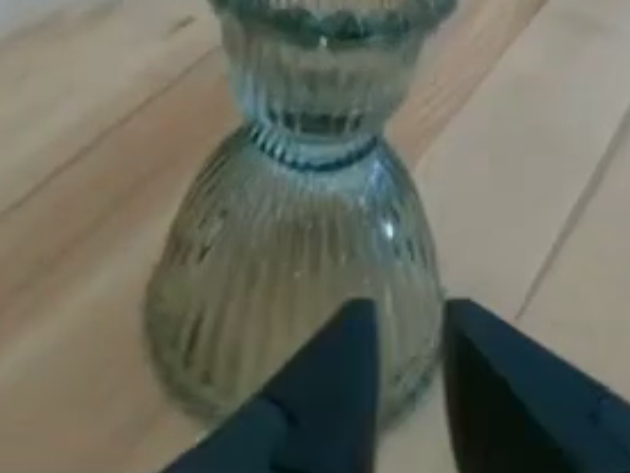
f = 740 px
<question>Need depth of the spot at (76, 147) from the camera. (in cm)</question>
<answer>about 21.5 centimetres</answer>
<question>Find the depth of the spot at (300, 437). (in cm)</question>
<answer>about 6.6 centimetres</answer>
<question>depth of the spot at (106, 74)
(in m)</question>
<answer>about 0.236 metres</answer>
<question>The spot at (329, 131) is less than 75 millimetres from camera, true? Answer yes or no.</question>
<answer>no</answer>
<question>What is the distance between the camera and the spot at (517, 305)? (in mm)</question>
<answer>about 189 millimetres</answer>
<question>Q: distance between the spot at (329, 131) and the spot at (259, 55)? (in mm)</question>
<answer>about 21 millimetres</answer>
